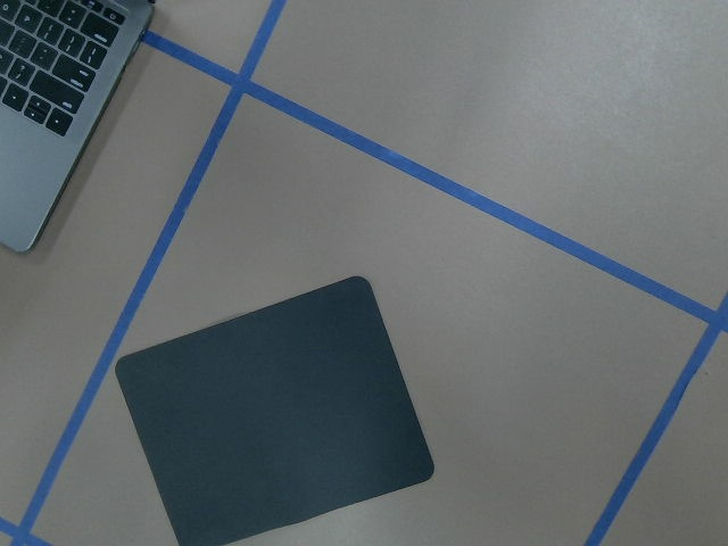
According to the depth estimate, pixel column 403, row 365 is 16 inches from the camera.
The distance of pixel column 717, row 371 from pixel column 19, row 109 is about 22 inches.
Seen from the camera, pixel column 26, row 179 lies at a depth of 16 inches.
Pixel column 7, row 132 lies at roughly 16 inches from the camera.
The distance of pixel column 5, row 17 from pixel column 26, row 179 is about 5 inches.
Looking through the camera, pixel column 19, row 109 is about 15 inches away.
